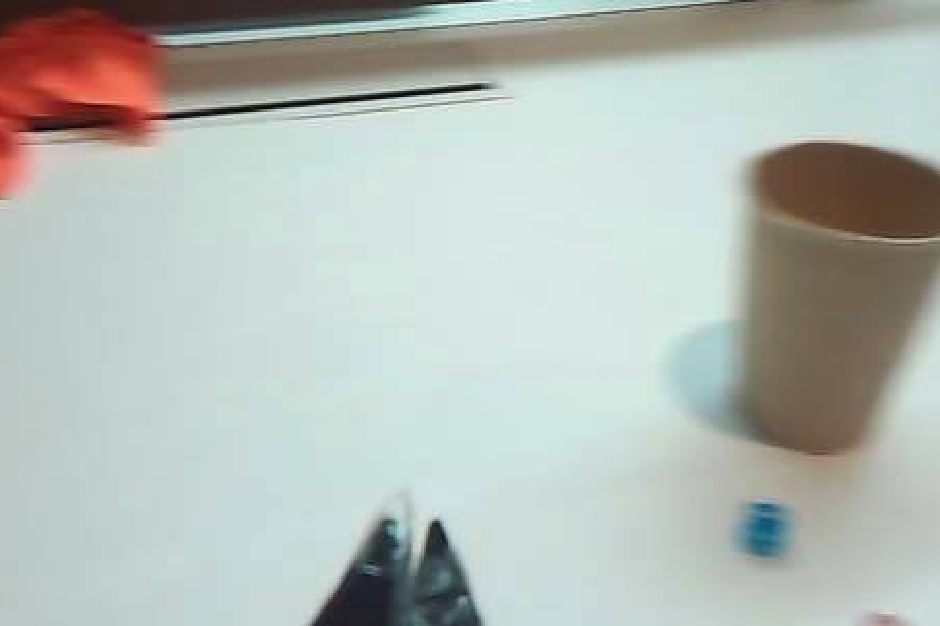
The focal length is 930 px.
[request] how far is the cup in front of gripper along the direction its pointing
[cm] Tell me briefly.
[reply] Roughly 17.5 cm.
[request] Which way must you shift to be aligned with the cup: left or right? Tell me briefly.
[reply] My answer: right.
